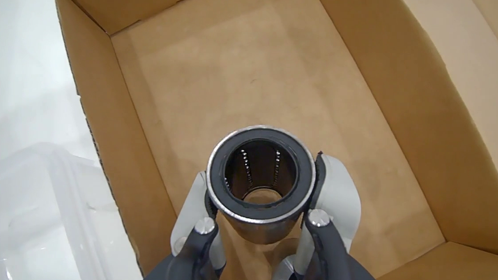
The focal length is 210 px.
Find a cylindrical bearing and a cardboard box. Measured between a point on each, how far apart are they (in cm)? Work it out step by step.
Cylindrical bearing: pixel (260, 172), depth ~ 13.7 cm
Cardboard box: pixel (371, 53), depth ~ 16.5 cm
Gap across the image ~ 13.1 cm
Depth gap = 16.5 - 13.7 = 2.8 cm
Distance = sqrt(gap across the image**2 + depth gap**2) = sqrt(13.1**2 + 2.8**2) = 13.4 cm
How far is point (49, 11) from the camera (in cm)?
20.7
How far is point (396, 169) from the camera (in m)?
0.176
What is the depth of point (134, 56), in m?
0.191
